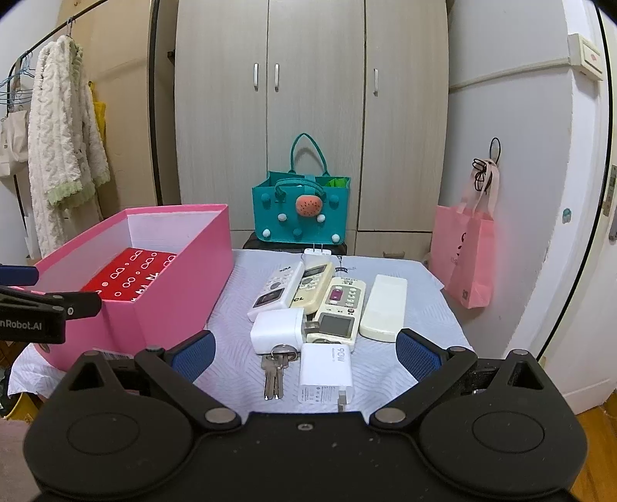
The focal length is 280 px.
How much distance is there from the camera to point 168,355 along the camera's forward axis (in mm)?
92

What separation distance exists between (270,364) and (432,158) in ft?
3.46

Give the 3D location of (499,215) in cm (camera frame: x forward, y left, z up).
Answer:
(68.4, -56.2, 15.3)

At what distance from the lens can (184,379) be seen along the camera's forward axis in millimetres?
70

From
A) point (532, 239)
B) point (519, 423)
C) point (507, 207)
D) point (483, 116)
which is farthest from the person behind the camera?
point (483, 116)

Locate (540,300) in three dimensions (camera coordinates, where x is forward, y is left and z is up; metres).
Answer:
(0.536, -0.587, -0.080)

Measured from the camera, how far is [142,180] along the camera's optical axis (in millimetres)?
1114

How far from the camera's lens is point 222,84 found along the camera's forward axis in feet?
2.79

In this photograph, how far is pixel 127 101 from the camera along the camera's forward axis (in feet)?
3.07

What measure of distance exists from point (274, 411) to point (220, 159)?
96.6 centimetres

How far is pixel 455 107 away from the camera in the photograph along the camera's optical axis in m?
0.91

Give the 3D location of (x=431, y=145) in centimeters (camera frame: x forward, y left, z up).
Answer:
(98.3, -50.2, 48.6)

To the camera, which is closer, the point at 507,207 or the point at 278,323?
the point at 278,323

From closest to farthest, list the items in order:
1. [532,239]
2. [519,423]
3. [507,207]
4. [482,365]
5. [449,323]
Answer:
[519,423]
[482,365]
[449,323]
[532,239]
[507,207]

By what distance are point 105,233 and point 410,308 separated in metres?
0.48

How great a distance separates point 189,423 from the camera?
2.05 inches

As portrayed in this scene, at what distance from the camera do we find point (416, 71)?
84.2cm

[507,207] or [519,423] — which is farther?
[507,207]

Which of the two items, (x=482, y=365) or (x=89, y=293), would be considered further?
(x=89, y=293)

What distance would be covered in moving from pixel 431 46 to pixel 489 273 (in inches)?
34.47

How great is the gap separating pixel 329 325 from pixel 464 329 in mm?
776

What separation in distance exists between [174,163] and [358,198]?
869 mm

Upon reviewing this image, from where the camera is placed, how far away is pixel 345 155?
1001mm
